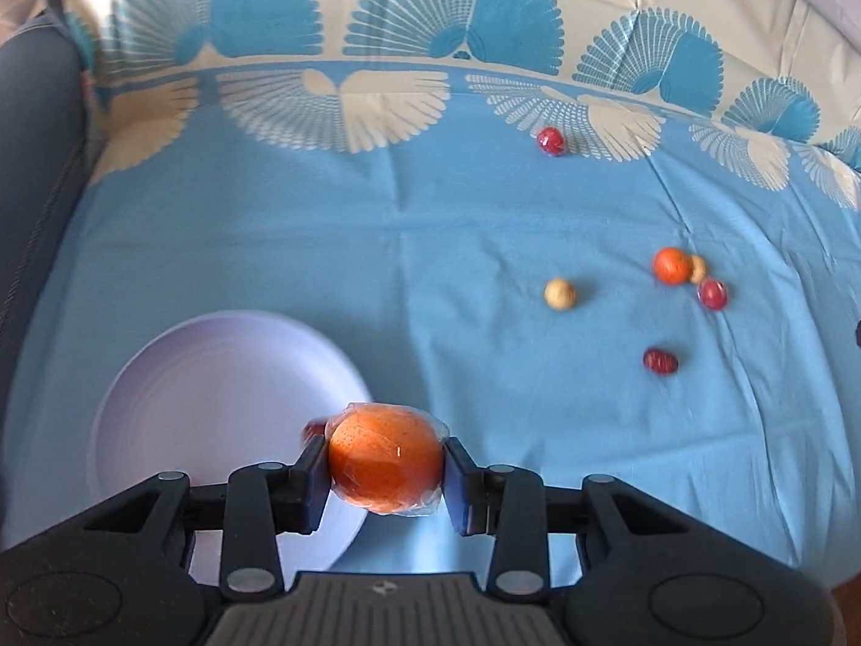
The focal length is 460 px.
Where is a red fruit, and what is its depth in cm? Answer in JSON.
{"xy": [659, 360], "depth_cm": 32.7}
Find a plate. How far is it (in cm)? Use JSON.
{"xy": [222, 393], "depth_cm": 30.5}
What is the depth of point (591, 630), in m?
0.047
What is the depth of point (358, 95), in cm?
47.2
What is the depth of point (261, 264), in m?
0.368
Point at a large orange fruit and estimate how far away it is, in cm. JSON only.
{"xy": [382, 451], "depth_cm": 12.4}
